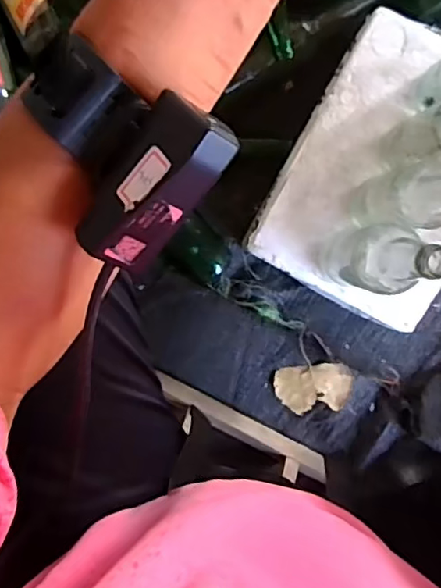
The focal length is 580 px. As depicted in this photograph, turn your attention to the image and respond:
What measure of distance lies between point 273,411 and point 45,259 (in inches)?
25.92

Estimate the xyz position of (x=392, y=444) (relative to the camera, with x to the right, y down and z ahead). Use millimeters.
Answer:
(234, 210, 838)

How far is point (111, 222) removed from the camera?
0.224 m

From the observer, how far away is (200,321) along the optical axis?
0.810 meters

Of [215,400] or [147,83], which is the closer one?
[147,83]

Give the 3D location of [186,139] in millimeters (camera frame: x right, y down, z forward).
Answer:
(-13, -55, 207)

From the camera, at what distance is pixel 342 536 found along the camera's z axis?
0.366 meters

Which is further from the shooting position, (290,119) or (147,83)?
(290,119)

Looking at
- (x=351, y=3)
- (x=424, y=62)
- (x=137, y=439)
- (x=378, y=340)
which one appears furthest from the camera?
(x=378, y=340)

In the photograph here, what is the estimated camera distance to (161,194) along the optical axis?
0.214 m

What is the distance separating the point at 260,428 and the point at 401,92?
465 millimetres

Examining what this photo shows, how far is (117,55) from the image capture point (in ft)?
0.728

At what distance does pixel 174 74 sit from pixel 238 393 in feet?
2.152

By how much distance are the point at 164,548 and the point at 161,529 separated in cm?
1.2

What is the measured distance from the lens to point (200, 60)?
0.774ft

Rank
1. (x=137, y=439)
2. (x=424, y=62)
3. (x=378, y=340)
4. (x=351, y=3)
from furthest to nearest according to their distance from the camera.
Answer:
(x=378, y=340) > (x=351, y=3) > (x=424, y=62) > (x=137, y=439)

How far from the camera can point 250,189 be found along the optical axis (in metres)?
0.834

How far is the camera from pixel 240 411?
842mm

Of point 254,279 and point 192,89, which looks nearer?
point 192,89

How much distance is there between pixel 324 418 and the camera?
85.2 cm

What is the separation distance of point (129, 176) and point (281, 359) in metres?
0.627

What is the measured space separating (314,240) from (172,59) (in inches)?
20.00

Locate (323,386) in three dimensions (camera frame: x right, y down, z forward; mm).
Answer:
(140, 130, 828)
